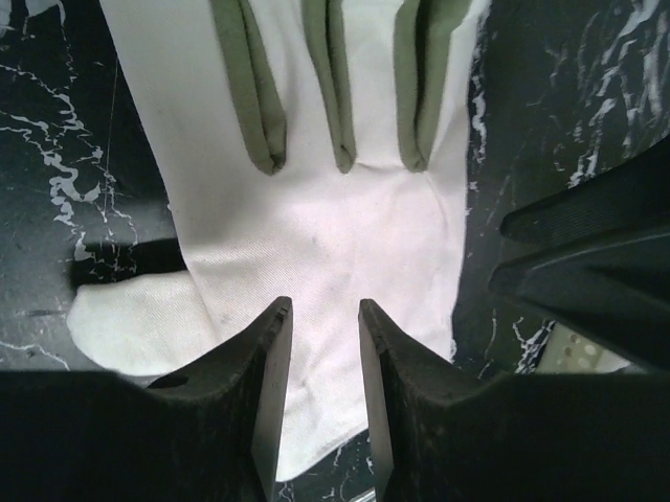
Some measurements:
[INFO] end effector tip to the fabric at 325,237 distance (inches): 1.8
